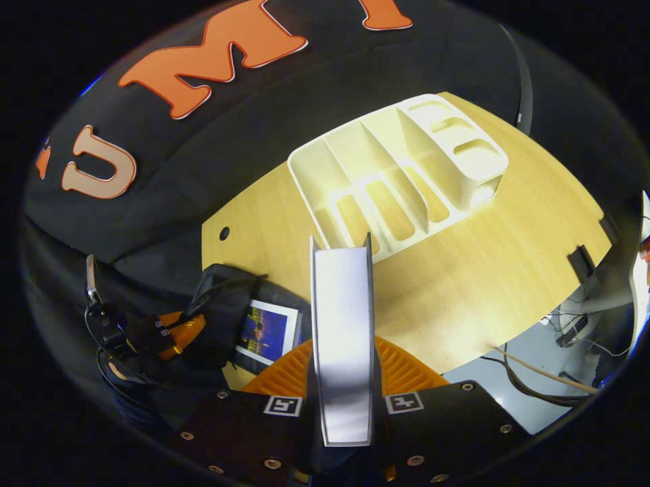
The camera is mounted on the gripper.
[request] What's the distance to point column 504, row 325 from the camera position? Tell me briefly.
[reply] That's 0.259 m.
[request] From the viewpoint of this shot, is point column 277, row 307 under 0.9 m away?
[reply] Yes
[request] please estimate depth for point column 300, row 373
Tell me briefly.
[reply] 0.095 m from the camera.
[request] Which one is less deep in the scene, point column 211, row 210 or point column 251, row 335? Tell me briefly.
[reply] Pretty sure it's point column 251, row 335.
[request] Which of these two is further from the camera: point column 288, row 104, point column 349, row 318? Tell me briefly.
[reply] Point column 288, row 104 lies farther out.
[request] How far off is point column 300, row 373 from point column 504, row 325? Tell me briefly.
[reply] Best guess: 0.374 m.
